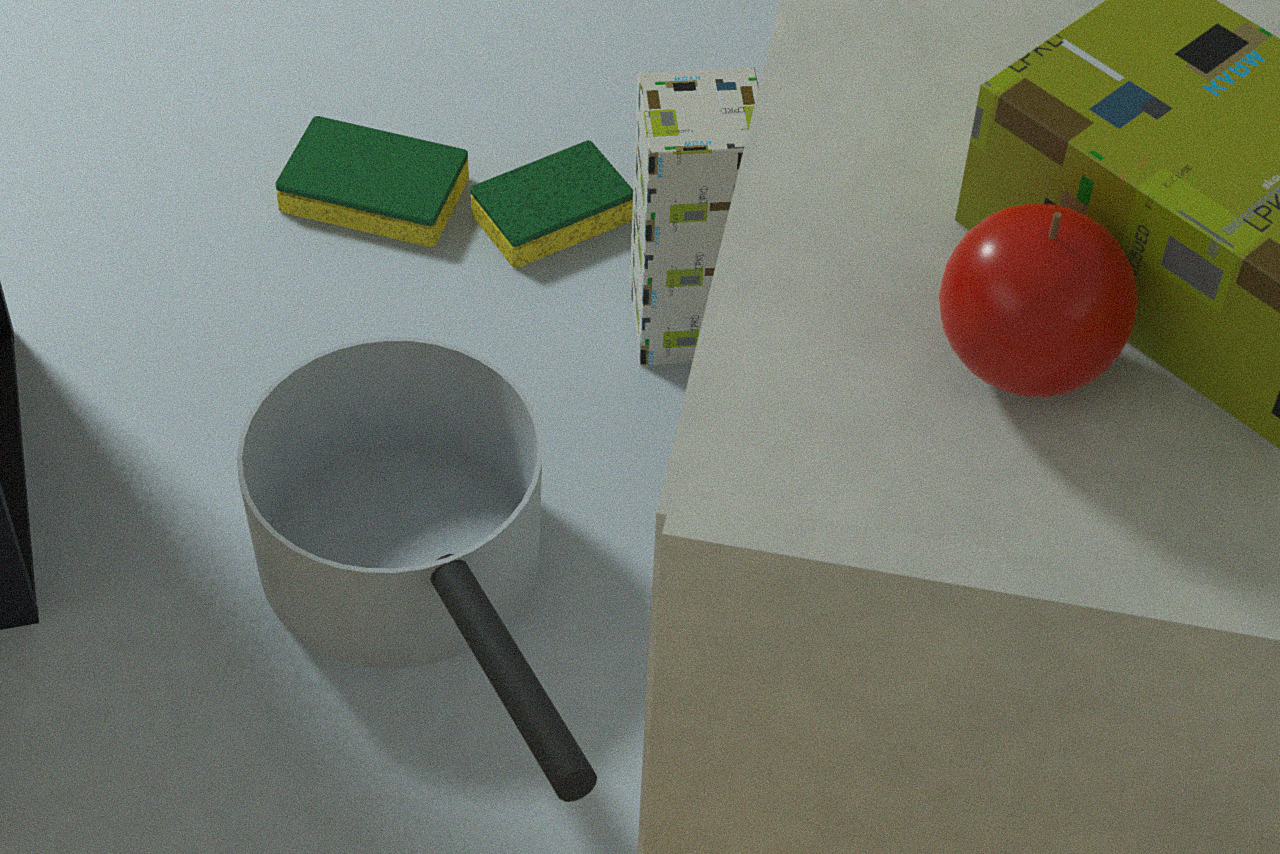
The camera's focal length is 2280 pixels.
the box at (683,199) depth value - 1.3 m
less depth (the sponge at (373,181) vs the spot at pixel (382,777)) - The spot at pixel (382,777)
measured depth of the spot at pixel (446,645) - 1.3 m
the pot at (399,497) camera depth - 1.4 m
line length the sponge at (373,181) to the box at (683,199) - 0.3 m
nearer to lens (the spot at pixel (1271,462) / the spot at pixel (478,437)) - The spot at pixel (1271,462)
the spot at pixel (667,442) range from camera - 1.4 m
